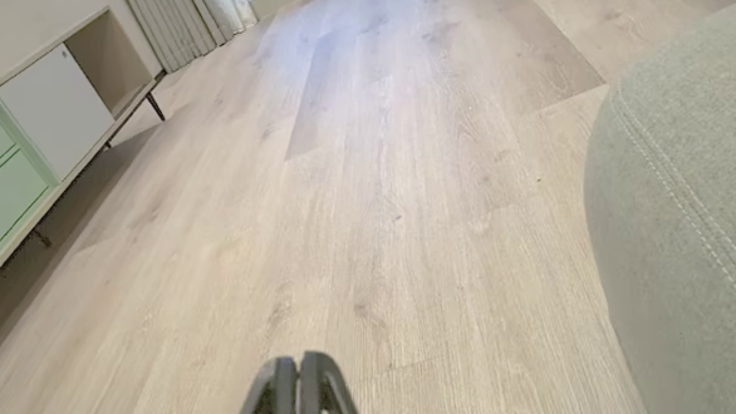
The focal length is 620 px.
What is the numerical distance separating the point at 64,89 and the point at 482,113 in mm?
1424

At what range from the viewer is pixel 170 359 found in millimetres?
1078

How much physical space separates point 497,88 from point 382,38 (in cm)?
85.2

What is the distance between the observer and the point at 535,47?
1.56 metres

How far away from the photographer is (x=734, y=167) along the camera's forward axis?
0.33m

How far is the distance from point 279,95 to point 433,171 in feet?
3.66

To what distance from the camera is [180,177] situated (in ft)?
6.40

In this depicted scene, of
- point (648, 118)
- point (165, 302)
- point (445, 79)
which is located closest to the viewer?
point (648, 118)

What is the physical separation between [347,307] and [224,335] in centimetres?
24.1

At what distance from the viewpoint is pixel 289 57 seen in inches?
103.31

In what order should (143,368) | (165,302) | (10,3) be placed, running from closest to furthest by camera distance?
(143,368)
(165,302)
(10,3)

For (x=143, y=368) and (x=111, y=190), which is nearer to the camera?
(x=143, y=368)

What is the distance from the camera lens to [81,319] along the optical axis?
54.40 inches

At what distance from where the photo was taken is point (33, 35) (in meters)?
2.60

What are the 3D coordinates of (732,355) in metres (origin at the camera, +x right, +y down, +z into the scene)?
(0.143, 0.059, 0.258)

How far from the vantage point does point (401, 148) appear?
1.42 meters

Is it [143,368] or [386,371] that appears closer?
[386,371]

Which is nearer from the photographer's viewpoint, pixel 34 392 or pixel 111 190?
pixel 34 392

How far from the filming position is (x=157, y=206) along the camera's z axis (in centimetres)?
180.9

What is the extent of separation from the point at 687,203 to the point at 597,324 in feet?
1.53

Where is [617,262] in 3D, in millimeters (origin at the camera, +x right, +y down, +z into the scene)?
(140, 33, 371)

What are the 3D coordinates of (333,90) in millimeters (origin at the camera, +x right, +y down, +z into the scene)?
(-109, -351, 1970)

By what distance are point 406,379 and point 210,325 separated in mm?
465
